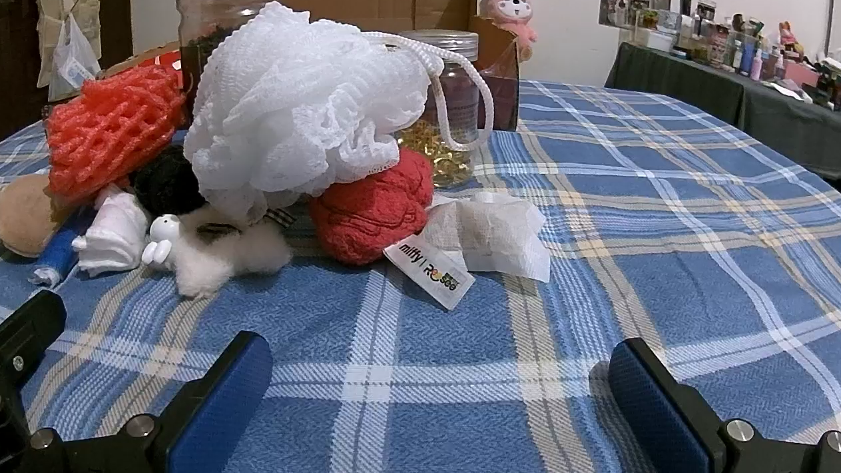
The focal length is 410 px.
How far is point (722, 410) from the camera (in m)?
0.090
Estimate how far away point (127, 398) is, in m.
0.085
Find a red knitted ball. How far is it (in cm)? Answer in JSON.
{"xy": [377, 211], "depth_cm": 14.5}
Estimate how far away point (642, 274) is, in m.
0.150
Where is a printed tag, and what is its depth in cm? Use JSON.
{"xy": [414, 256], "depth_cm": 13.9}
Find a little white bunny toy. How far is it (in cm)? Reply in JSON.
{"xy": [166, 229], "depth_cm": 13.5}
